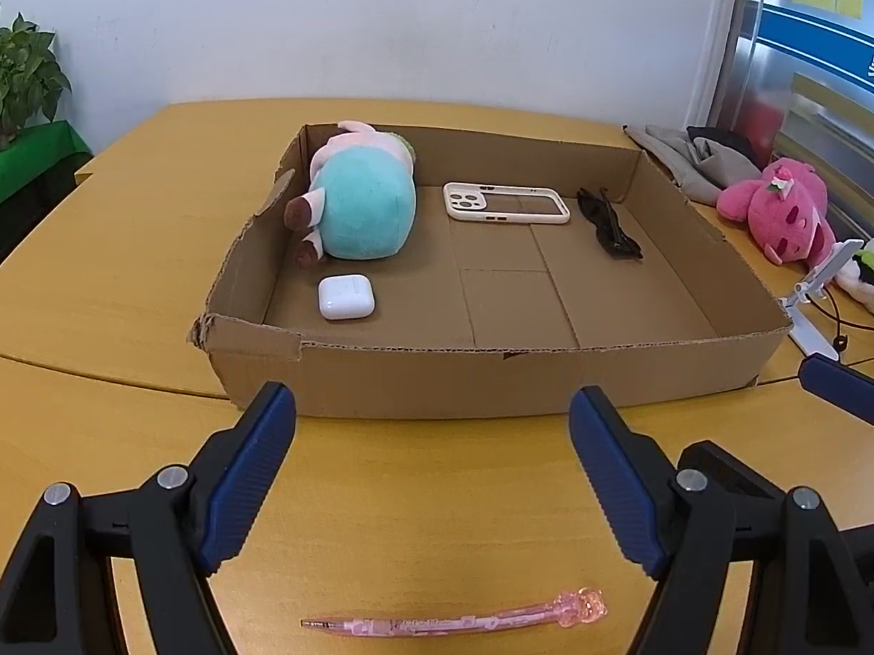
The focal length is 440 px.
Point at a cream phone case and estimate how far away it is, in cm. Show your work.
Location: (465, 202)
Opposite edges: (444, 200), (567, 208)
Size in pixels = sqrt((567 - 444)^2 + (208 - 200)^2) = 123 px
True size: about 15.0 cm
Depth = focal length * true size / size in pixels = 440 * 15.0 / 123 = 53.7 cm
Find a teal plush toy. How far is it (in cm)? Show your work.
Location: (358, 205)
Opposite edges: (303, 194), (415, 192)
Size in pixels = sqrt((415 - 303)^2 + (194 - 192)^2) = 112 px
True size: about 9.4 cm
Depth = focal length * true size / size in pixels = 440 * 9.4 / 112 = 36.9 cm
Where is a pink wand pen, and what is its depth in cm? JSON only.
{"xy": [584, 606], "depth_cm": 17.0}
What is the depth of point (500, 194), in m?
0.532
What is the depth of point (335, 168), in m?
0.355
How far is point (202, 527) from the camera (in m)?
0.062
